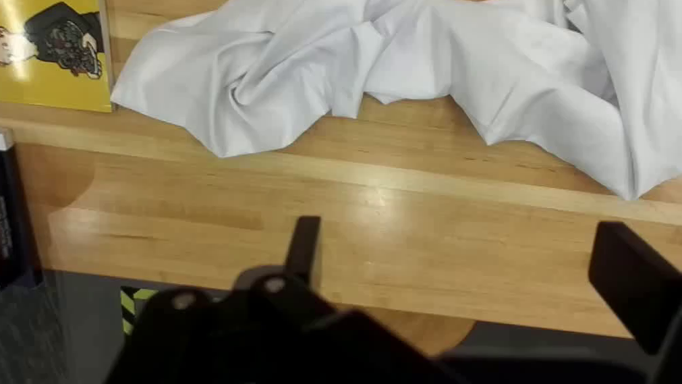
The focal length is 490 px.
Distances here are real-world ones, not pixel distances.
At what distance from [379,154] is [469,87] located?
12.9cm

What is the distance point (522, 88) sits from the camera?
0.436m

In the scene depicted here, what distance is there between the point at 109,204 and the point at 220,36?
0.245 meters

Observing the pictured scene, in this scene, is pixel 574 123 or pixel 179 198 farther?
pixel 179 198

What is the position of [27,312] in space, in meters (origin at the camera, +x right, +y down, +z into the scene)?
(-1.157, 0.445, 1.918)

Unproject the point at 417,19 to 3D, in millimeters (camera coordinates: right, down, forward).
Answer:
(73, -163, 462)

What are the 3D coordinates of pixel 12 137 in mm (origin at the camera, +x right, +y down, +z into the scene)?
(-353, -59, 556)

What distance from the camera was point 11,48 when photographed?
0.511 metres

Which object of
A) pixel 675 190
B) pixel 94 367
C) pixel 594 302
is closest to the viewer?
pixel 675 190

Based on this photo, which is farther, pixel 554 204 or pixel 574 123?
pixel 554 204

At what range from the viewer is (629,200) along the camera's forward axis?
0.501 meters

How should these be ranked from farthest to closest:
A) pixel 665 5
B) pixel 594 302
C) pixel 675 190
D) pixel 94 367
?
pixel 94 367 → pixel 594 302 → pixel 675 190 → pixel 665 5

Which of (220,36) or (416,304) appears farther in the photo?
(416,304)

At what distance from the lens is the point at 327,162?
0.551m

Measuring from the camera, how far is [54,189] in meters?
0.585

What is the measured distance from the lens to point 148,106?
0.528 metres

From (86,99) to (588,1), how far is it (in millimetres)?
502

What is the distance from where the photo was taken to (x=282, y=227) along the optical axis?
58.9 cm

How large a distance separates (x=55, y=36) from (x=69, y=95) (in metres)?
0.060

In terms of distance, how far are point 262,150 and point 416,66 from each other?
18.3 centimetres

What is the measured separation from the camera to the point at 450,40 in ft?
1.499

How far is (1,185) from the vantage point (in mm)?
551

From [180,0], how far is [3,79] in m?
0.204
